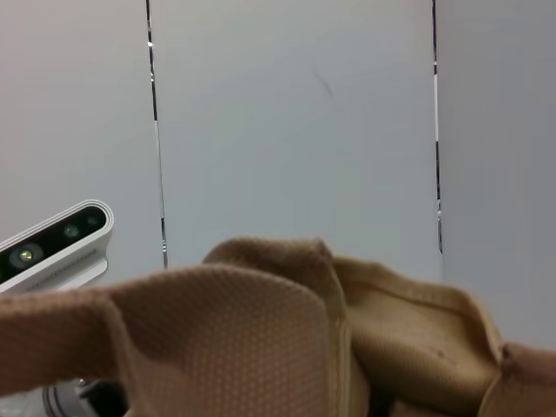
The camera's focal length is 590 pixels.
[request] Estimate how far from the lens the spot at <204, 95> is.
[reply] 773 millimeters
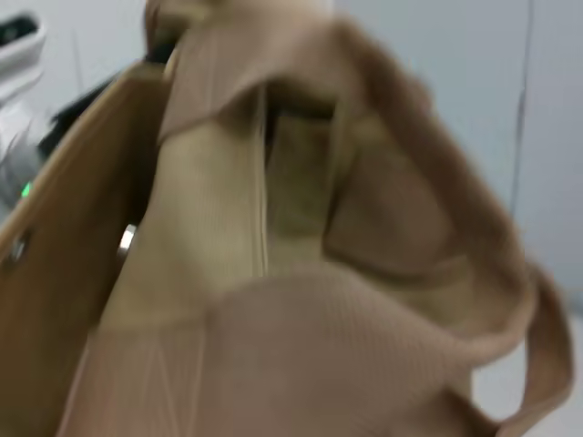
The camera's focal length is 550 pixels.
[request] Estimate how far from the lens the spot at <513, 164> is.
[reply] 664 millimeters
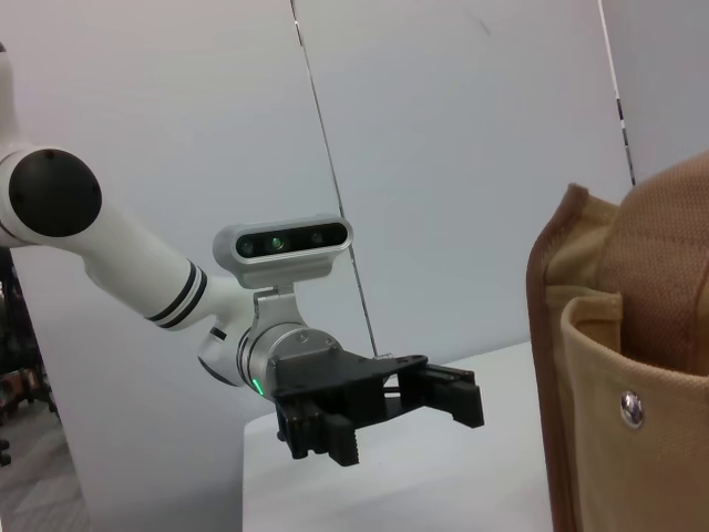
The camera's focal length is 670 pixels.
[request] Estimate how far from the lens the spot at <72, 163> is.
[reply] 494 millimeters
